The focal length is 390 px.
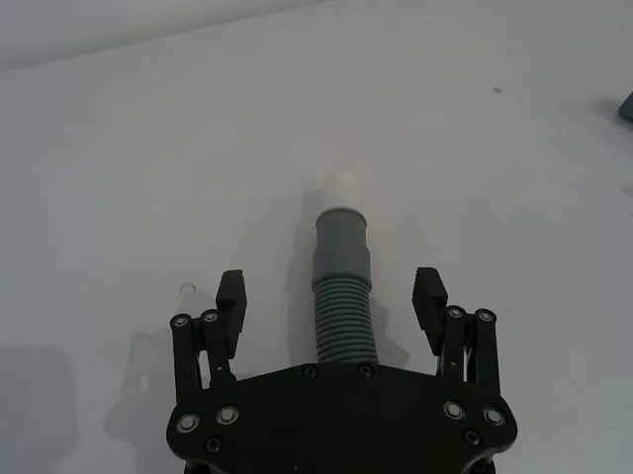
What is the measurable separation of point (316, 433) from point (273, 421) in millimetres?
11

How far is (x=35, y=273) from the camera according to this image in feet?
0.699

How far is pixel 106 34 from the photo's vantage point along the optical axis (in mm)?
346

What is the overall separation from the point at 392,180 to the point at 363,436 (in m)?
0.184

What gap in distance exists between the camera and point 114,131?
0.282 meters

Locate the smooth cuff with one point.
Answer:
[343,242]

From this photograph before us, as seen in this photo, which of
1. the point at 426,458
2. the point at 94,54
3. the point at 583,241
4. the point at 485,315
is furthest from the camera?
the point at 94,54

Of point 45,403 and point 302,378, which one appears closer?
point 302,378

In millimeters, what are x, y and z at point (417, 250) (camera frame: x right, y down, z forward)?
(57, 11, 224)

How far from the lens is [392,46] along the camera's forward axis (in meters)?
0.346

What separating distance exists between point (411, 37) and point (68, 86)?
300 millimetres

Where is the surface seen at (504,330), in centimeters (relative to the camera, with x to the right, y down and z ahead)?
(9.7, 5.2, 20.1)

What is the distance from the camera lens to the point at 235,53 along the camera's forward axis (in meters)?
0.340

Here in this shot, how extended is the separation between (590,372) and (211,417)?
190 mm

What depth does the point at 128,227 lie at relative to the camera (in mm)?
235

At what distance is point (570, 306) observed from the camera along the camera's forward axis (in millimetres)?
212

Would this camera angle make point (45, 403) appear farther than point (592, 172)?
No

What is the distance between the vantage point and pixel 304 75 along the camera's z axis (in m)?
0.317
